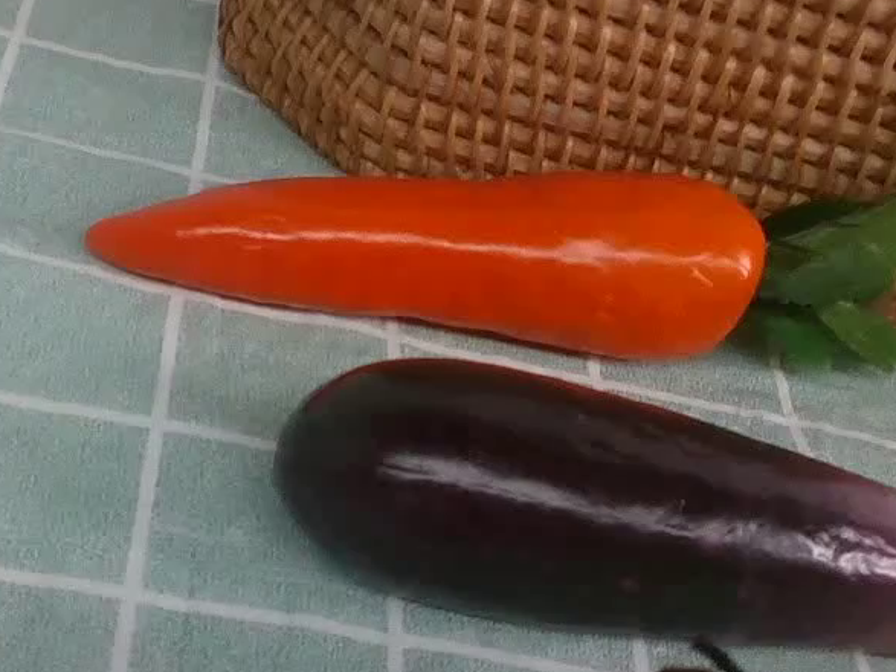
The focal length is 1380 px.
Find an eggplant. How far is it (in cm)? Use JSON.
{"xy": [643, 509], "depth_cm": 22.7}
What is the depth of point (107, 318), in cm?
27.4
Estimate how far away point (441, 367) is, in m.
0.241
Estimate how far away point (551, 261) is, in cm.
27.9
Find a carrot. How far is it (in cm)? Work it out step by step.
Position in the image: (444, 257)
Edges: (540, 175), (549, 347)
Apparent size = sqrt((549 - 540)^2 + (347 - 175)^2) = 172 px
Physical size: about 3.7 cm
Distance = focal length * physical size / apparent size = 1380 * 3.7 / 172 = 29.7 cm
